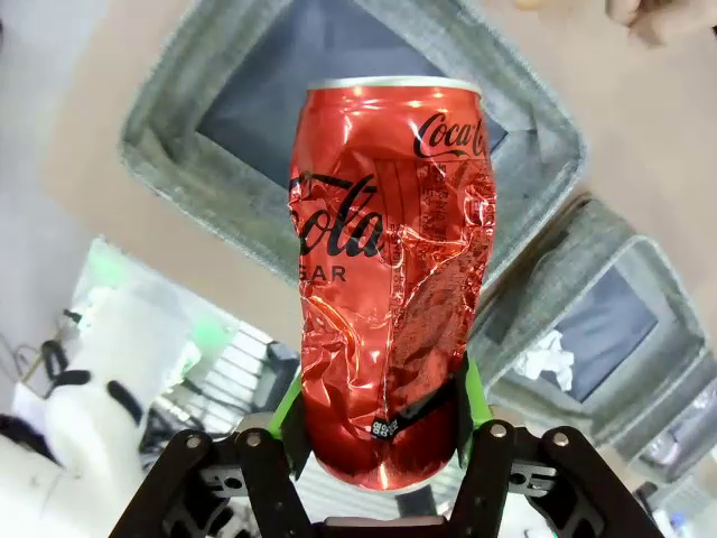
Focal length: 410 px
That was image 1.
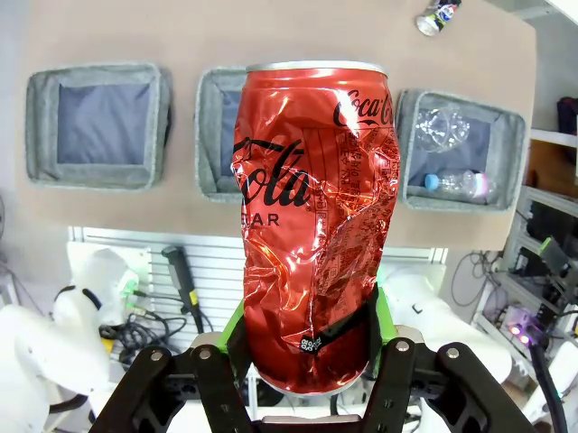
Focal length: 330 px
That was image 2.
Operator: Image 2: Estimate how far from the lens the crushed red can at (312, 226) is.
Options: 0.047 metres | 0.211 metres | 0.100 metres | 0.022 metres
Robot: 0.100 metres
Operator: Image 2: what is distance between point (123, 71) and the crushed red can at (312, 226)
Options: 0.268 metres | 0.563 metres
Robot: 0.563 metres
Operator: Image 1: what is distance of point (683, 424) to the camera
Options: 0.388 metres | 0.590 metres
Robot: 0.590 metres
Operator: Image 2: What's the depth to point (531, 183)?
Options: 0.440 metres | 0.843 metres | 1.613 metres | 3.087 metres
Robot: 1.613 metres
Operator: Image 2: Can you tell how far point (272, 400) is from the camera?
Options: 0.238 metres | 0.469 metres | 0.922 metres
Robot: 0.922 metres
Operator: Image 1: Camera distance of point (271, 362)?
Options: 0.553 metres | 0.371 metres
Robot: 0.553 metres
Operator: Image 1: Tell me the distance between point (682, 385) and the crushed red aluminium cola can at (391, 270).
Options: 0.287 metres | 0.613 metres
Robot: 0.613 metres
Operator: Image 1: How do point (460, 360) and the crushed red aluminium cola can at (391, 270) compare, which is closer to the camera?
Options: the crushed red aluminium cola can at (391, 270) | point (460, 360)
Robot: the crushed red aluminium cola can at (391, 270)
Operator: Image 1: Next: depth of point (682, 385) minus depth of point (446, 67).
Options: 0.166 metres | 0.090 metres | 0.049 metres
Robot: 0.166 metres
